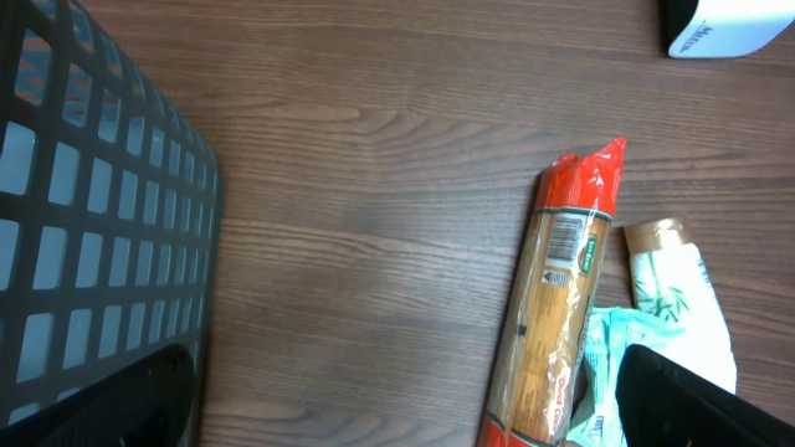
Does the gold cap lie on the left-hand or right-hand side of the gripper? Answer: right
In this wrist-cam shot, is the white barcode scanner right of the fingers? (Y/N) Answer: Y
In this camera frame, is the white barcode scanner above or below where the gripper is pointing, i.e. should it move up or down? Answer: up
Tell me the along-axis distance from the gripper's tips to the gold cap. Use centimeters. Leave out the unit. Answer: 23.3
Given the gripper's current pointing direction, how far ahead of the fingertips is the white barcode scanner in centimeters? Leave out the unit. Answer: 32.6
